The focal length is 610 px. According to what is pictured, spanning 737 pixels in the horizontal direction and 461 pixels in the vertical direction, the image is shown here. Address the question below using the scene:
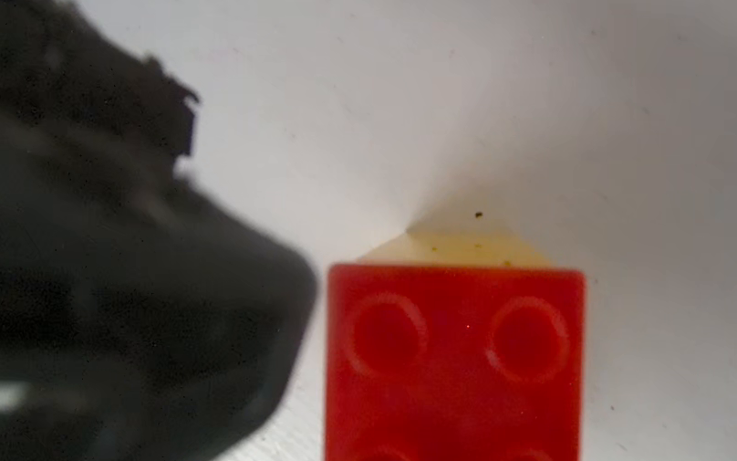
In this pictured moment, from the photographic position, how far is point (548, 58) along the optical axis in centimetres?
16.2

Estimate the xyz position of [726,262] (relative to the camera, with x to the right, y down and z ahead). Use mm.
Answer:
(99, 8, 158)

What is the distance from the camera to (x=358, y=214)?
170mm

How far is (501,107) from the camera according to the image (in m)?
0.16

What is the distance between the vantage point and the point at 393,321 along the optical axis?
0.235 ft

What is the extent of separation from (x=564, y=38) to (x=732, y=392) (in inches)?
4.03

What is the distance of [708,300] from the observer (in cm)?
15.9

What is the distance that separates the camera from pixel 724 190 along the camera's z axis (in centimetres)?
15.8

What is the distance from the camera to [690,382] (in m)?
0.16

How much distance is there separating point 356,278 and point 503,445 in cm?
2.5

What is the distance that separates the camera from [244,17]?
0.17 metres

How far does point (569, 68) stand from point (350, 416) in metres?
0.12

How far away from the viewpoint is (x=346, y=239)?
0.561 feet

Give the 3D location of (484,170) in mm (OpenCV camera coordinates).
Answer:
(32, -15, 165)

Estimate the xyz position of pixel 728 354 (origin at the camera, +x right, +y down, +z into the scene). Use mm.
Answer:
(101, 32, 159)
